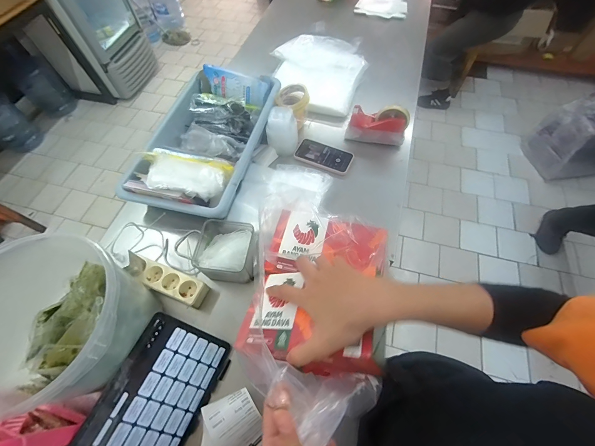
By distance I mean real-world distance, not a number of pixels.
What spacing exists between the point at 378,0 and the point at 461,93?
4.342 ft

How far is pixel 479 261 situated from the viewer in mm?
1551

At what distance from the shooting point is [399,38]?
1181 mm

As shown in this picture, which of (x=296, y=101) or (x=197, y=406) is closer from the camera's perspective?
(x=197, y=406)

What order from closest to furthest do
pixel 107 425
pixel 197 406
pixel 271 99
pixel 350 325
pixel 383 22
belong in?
1. pixel 350 325
2. pixel 107 425
3. pixel 197 406
4. pixel 271 99
5. pixel 383 22

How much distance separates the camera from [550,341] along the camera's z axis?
0.254 meters

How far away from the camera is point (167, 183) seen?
0.619 metres

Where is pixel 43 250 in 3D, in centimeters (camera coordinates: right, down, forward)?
(-48.0, 5.3, 52.2)

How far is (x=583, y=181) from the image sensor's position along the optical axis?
1.790 meters

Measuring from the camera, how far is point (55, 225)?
68.44 inches

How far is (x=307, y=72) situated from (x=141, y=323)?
993 millimetres

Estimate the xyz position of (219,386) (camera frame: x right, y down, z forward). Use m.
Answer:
(-0.149, 0.313, 0.527)

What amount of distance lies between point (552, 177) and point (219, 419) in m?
2.330

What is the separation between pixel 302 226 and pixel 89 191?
2.026m

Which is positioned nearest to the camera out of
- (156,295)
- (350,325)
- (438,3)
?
(350,325)

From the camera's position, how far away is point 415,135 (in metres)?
2.103

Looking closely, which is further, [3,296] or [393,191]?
[393,191]

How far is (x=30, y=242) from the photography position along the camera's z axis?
50.6cm

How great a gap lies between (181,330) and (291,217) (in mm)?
293

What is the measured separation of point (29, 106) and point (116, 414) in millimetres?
2611

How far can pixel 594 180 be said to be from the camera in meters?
1.778

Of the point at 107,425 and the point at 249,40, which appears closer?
the point at 107,425

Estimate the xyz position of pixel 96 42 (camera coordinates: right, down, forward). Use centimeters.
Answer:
(-144.1, -129.8, 198.0)
